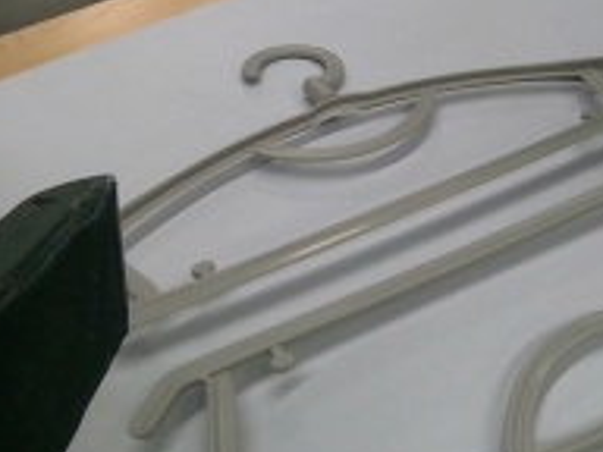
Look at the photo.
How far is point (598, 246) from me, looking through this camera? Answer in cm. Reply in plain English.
Looking through the camera, point (598, 246) is about 31.9 centimeters away.
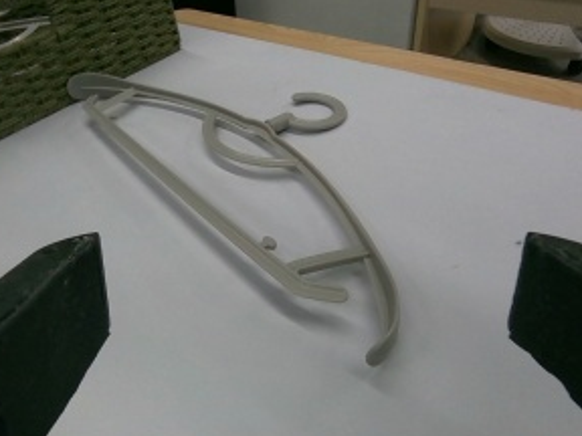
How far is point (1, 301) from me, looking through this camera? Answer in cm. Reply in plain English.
Looking through the camera, point (1, 301) is about 6.4 centimeters away.
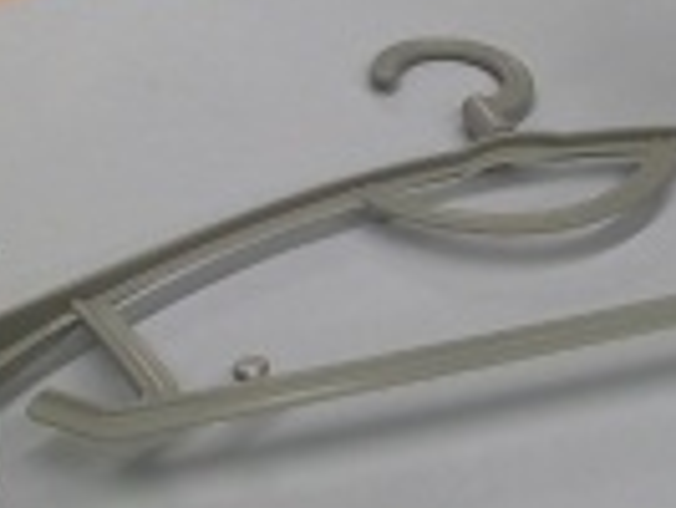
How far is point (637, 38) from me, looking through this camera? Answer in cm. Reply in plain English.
Looking through the camera, point (637, 38) is about 47.2 centimeters away.
